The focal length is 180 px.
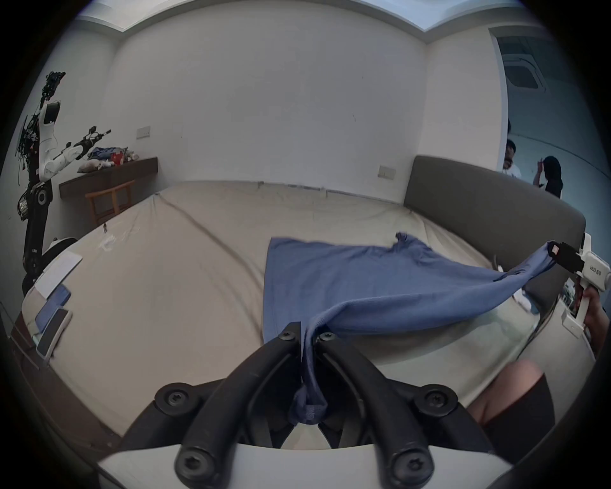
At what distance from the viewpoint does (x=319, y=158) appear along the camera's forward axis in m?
1.30

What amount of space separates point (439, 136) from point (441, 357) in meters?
1.59

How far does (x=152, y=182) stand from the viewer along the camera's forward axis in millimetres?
1173

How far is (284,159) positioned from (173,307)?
1274 millimetres

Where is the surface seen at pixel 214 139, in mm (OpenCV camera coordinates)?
(-702, -808, 1120)

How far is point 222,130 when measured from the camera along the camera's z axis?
109.6 centimetres

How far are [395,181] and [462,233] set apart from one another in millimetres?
784

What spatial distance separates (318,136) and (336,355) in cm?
144.2

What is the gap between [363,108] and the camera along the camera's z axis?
3.675 feet

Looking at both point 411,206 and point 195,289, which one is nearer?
point 195,289

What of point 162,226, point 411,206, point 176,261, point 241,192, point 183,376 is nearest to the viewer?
point 183,376

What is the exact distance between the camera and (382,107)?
111.3 cm

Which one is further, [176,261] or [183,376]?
[176,261]

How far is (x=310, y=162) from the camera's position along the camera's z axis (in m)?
1.31

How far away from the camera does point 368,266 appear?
0.48m

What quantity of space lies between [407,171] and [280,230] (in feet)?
4.65

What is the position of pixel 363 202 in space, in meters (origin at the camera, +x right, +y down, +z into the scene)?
(0.409, -0.305, 1.228)

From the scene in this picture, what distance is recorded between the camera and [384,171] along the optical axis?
1.39m

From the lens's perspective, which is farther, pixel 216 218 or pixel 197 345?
pixel 216 218

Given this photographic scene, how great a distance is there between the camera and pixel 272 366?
0.07 metres

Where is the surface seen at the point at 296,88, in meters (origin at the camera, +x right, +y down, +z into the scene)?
(-0.072, -1.158, 1.010)

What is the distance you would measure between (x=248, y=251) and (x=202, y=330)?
0.855 feet

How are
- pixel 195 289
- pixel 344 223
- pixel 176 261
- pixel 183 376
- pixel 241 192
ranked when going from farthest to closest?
pixel 241 192, pixel 344 223, pixel 176 261, pixel 195 289, pixel 183 376
